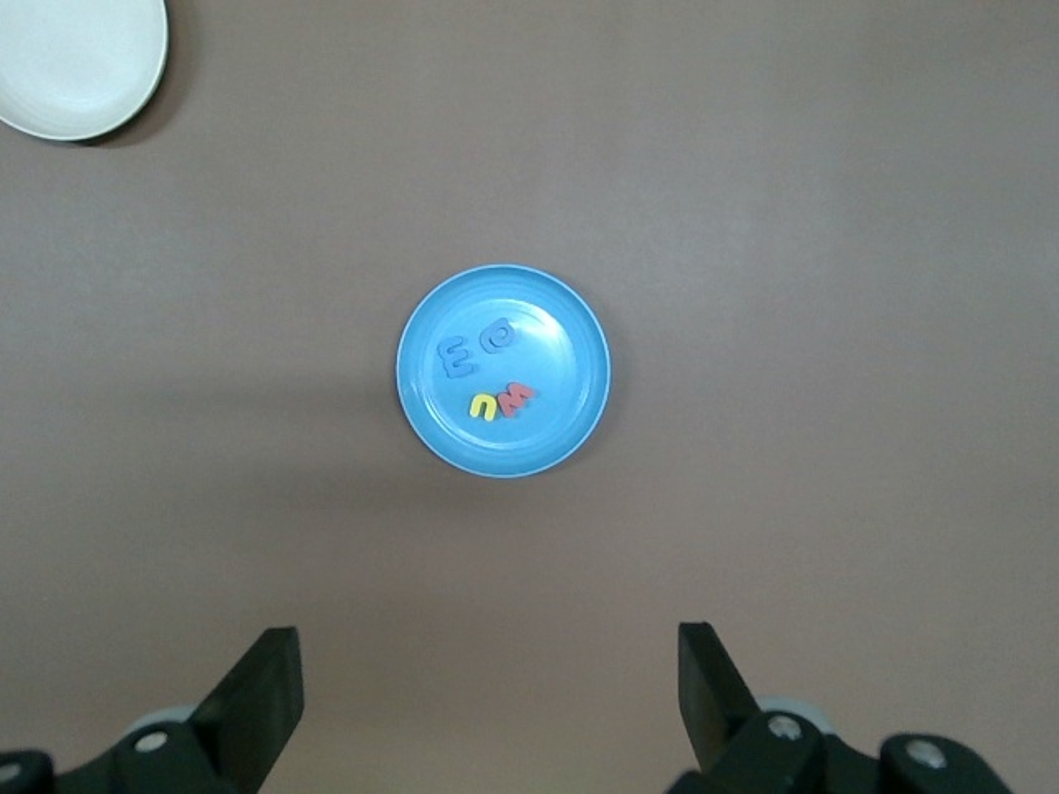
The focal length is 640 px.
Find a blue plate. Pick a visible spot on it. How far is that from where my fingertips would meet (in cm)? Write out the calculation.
Where the fingertips would meet: pixel (490, 632), depth ≈ 16.4 cm
Blue plate: pixel (502, 354), depth ≈ 60.5 cm
Forward = object depth - fingertip depth = 60.5 - 16.4 = 44.1 cm
Right of the fingertips ≈ -1.8 cm
Down from the fingertips ≈ -10.2 cm
Total distance = √(forward² + right² + down²) = √(44.1² + (-1.8)² + (-10.2)²) = 45.3 cm
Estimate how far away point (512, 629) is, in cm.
64.6
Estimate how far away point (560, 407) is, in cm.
60.8
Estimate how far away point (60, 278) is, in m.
0.610
